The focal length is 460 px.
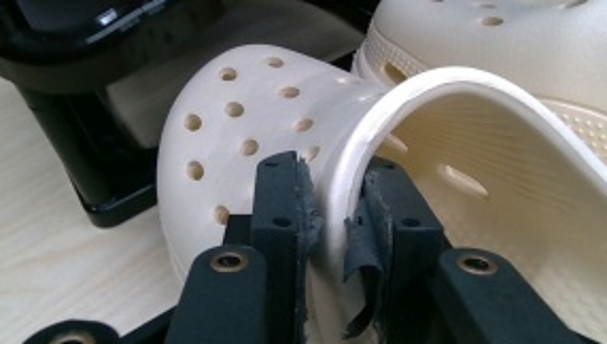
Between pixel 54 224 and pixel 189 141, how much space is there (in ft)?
0.40

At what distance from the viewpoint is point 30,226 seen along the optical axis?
0.24 meters

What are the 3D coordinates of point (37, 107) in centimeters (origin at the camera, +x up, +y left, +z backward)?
(2.7, 11.0, -18.5)

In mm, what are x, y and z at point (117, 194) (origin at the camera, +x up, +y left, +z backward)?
(-11, 96, -234)

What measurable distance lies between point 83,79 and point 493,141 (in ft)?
0.47

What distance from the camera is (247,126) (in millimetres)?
169

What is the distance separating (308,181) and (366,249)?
0.085 ft

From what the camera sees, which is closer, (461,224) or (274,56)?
(461,224)

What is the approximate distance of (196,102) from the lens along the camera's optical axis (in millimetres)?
180

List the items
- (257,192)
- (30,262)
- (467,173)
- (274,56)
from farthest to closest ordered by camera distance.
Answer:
1. (30,262)
2. (274,56)
3. (467,173)
4. (257,192)

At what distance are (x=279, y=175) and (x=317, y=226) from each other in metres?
0.02

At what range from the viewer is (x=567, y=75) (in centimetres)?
15.5

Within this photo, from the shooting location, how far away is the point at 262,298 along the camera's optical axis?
6.4 centimetres

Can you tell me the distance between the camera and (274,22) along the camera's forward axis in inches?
14.34

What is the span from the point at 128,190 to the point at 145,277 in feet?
0.16

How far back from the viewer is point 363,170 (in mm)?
97

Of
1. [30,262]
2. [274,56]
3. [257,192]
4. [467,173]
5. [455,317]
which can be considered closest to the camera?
[455,317]

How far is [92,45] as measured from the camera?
0.541 feet

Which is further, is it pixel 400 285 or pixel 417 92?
pixel 417 92

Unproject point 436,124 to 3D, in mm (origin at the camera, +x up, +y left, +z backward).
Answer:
(15, -41, -145)

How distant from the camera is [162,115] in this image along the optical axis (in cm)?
29.3

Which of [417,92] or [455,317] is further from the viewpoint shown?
[417,92]
